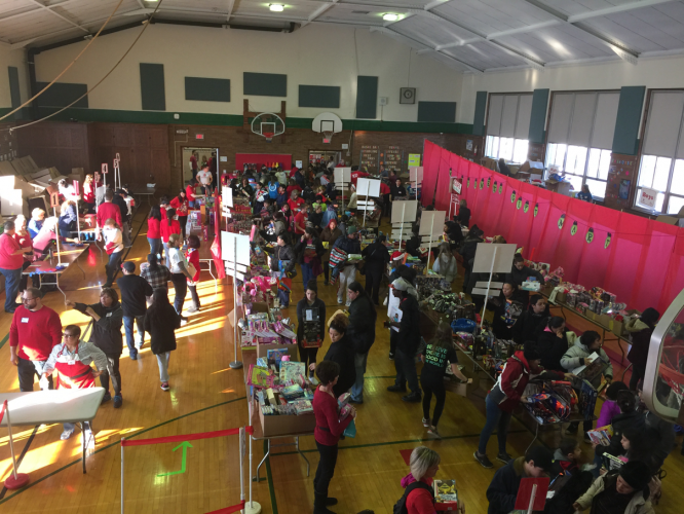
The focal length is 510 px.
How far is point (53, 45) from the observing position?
1888cm

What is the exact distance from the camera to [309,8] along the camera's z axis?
1738 centimetres

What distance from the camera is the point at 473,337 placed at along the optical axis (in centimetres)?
695

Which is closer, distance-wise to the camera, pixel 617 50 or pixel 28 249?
pixel 28 249

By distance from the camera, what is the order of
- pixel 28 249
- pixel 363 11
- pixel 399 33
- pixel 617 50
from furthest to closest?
1. pixel 399 33
2. pixel 363 11
3. pixel 617 50
4. pixel 28 249

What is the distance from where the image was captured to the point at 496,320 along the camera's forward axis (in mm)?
7309

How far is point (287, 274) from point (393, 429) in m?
3.43

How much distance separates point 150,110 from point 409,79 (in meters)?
11.1

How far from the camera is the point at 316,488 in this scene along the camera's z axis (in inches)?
183

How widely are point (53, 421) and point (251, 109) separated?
18.4 m

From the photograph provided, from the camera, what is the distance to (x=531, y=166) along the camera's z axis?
17484 millimetres

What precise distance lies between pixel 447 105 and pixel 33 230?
18.4 meters

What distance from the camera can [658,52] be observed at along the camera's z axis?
12.2 metres

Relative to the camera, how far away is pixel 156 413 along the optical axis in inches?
249

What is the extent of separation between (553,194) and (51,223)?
1051 centimetres

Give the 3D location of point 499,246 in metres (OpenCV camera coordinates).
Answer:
(2.29, -0.16, 7.33)

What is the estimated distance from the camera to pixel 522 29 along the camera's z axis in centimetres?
1455

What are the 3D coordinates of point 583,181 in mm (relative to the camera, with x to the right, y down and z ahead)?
(7448, -2324, 15562)

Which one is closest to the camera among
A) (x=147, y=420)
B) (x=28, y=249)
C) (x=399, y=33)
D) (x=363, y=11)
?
(x=147, y=420)

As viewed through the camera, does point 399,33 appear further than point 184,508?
Yes

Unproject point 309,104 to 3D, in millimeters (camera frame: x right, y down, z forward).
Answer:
(-1403, -6615, 21922)

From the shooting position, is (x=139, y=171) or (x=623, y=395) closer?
(x=623, y=395)

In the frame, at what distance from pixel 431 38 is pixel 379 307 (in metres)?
13.8
